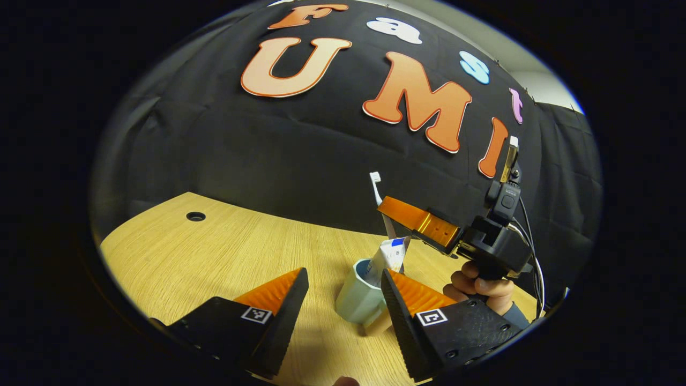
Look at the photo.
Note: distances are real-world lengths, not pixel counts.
The vector from the point at (380, 81) to the point at (262, 295) has a length of 59.1cm.
Straight-line distance, the point at (425, 265) to the point at (222, 190): 71.7cm.
The 3D distance between the point at (218, 195) and the point at (222, 274) comes to 36.9cm.
Relative to the camera, the point at (380, 81) sits at a depth of 39.9cm.
Between the point at (222, 274) and the point at (262, 295), the one closer to the camera is the point at (262, 295).
The point at (222, 190) appears at a camera distance of 47.2cm.
The point at (218, 195) is at a depth of 47.7cm.
